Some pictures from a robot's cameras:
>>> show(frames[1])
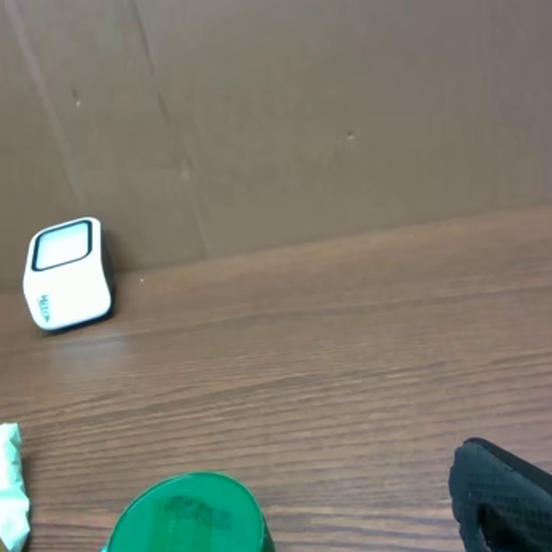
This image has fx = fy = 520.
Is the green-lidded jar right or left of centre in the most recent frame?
left
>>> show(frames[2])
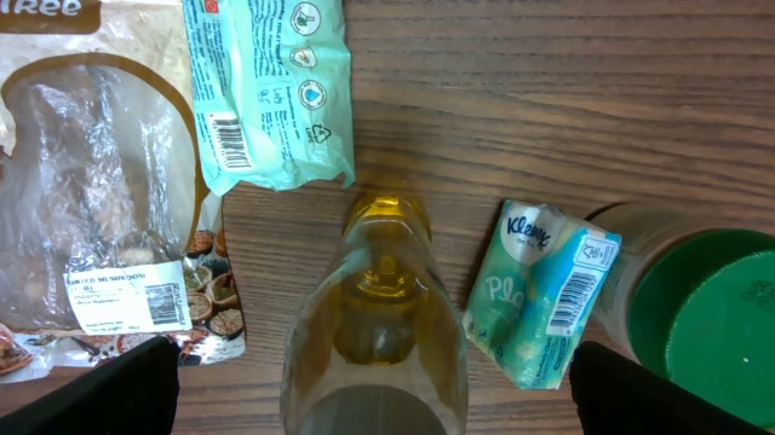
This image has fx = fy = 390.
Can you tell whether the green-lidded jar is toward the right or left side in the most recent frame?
right
